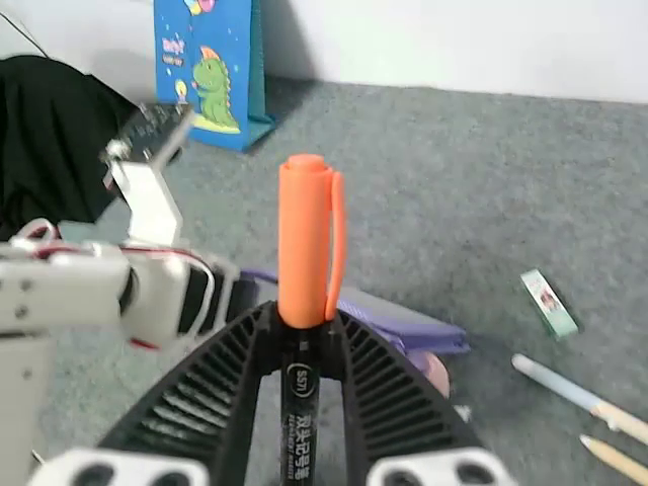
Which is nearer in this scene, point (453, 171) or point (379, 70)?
point (453, 171)

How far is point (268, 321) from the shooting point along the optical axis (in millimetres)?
120

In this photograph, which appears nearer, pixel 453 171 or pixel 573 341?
pixel 573 341

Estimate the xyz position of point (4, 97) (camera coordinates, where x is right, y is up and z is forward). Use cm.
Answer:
(-63.5, 28.1, 87.6)

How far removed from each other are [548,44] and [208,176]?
17.71 inches

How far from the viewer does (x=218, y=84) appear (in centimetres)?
63.4

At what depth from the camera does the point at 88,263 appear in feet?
0.714

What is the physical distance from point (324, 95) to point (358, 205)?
232 millimetres

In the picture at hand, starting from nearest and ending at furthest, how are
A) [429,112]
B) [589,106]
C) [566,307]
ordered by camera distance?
1. [566,307]
2. [589,106]
3. [429,112]

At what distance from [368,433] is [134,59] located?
108.9 cm

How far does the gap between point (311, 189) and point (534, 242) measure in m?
0.366

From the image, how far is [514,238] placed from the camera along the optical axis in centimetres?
42.9

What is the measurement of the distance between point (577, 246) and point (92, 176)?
87.9cm

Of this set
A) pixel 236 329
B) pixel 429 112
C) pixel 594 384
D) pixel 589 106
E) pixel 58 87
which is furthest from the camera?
pixel 58 87

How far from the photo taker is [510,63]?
1.686 feet

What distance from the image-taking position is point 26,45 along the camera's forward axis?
1214 millimetres

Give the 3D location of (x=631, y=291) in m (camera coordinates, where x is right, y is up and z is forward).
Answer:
(0.238, -0.038, 0.367)

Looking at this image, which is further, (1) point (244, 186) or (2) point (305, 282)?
(1) point (244, 186)

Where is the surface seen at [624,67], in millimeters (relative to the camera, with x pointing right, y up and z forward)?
(288, 176, 455)

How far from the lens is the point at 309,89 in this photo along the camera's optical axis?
690 mm

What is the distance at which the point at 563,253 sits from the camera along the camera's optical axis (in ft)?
1.327

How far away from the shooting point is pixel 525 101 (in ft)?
1.729

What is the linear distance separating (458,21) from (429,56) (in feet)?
0.195
